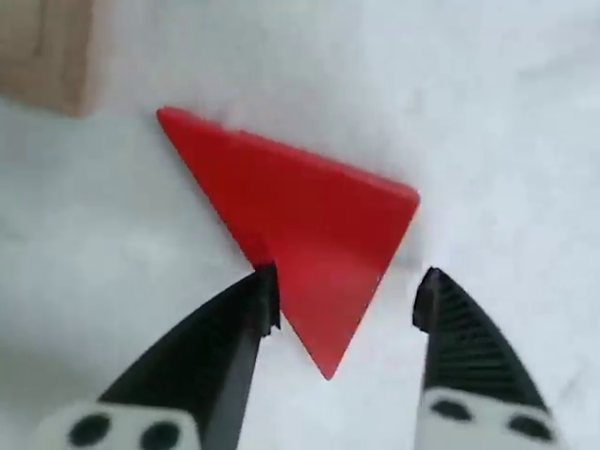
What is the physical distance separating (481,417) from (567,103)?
0.091 meters

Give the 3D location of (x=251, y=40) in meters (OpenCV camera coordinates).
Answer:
(-0.013, -0.048, 0.112)

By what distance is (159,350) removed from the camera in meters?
0.096

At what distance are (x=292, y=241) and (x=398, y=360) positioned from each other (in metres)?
0.068

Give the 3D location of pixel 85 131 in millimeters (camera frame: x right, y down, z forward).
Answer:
(-60, -26, 119)

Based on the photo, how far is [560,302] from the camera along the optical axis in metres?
0.146

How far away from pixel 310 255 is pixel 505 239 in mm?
63

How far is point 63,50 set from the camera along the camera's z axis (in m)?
0.109

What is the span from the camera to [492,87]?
11.8 centimetres

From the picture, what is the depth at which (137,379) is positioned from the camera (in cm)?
8.7

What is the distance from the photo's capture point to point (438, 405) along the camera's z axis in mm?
78

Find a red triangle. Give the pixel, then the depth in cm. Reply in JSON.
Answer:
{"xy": [300, 220], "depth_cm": 12.5}

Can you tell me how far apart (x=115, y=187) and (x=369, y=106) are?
0.252 ft

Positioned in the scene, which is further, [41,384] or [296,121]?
[41,384]

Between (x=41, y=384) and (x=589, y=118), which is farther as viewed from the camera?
(x=41, y=384)

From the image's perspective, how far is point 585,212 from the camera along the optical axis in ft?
0.432

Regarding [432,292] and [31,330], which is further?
[31,330]

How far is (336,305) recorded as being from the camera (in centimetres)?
13.8
